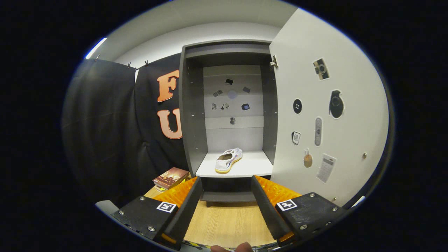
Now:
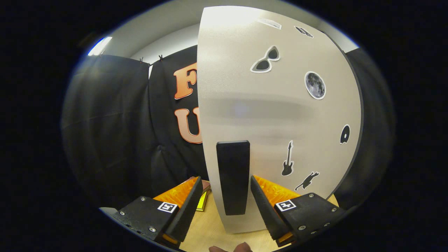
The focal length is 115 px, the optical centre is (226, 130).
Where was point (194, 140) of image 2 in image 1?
[173, 136]
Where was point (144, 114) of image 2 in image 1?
[131, 115]
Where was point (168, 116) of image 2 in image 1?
[152, 116]
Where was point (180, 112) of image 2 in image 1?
[162, 113]
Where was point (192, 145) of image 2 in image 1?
[172, 140]
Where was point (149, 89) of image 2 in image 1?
[135, 92]
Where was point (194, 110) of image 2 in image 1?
[174, 111]
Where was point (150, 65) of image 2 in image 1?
[136, 69]
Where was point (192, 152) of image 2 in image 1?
[172, 146]
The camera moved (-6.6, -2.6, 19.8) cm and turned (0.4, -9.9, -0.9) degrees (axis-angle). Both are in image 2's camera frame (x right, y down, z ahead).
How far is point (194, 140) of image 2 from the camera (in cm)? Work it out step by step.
Match in image 1: (173, 136)
Lens distortion: too large to triangulate
Depth ≈ 91.6 cm
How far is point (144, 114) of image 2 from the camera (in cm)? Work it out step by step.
Match in image 1: (131, 115)
Lens distortion: too large to triangulate
Depth ≈ 93.3 cm
